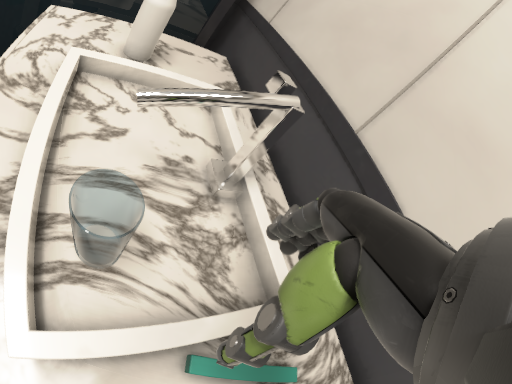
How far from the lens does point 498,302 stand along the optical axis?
0.028 m

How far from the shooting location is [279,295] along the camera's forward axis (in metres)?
0.096

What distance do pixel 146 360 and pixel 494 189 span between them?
0.466 meters

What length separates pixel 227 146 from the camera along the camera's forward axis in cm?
44.8

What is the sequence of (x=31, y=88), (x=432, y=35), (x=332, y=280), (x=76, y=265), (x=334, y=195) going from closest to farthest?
1. (x=332, y=280)
2. (x=334, y=195)
3. (x=76, y=265)
4. (x=31, y=88)
5. (x=432, y=35)

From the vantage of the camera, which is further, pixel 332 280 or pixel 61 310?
pixel 61 310

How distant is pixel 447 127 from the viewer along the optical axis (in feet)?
0.955

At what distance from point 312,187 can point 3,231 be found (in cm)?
49.4

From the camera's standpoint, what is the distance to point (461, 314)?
0.035m

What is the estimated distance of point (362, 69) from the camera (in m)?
0.410

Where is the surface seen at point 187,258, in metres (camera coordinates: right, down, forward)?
(-0.085, 0.083, 0.300)

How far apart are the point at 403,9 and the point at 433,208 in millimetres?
370

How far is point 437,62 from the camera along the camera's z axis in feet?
0.972

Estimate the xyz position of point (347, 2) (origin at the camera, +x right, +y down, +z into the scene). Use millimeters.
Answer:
(206, -426, 432)

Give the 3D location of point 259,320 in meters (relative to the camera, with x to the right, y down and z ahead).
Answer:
(0.002, 0.057, 0.102)

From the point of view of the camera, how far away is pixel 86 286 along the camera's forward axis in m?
0.206

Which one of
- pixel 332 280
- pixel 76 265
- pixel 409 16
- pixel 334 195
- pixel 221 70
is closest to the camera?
pixel 332 280

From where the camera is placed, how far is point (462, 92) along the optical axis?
0.269 meters

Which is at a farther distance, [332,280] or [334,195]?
[334,195]

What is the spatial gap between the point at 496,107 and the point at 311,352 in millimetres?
451

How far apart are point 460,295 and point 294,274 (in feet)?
0.201

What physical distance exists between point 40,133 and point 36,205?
0.089 meters

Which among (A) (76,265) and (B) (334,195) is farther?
(A) (76,265)
